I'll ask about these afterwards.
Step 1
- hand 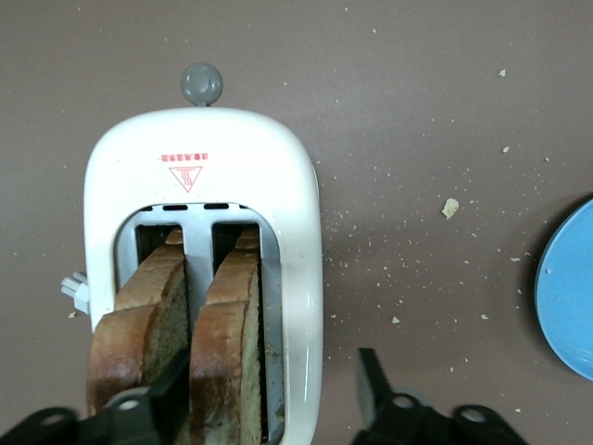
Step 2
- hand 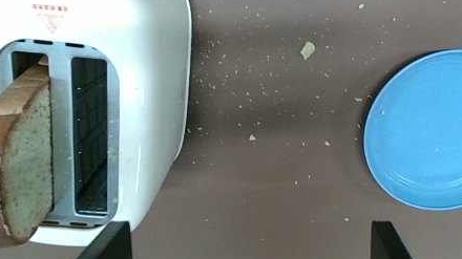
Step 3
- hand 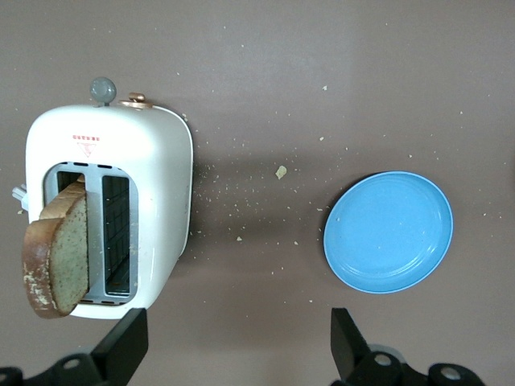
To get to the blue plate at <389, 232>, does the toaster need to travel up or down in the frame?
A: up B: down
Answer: B
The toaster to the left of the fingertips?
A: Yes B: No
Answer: A
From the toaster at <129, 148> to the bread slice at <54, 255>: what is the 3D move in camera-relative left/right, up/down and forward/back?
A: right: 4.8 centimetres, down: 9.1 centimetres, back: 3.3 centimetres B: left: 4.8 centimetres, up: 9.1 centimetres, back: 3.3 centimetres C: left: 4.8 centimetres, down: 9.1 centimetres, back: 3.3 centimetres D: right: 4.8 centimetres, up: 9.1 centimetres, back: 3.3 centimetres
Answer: C
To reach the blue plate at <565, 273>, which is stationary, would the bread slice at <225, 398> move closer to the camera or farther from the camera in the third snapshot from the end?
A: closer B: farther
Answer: B
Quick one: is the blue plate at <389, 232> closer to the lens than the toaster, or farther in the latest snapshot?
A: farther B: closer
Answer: A
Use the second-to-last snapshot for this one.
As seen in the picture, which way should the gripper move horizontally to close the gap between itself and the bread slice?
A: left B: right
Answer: A
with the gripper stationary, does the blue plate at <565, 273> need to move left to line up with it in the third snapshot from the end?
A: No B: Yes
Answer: B
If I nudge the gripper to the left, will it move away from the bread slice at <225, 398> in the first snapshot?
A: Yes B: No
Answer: B
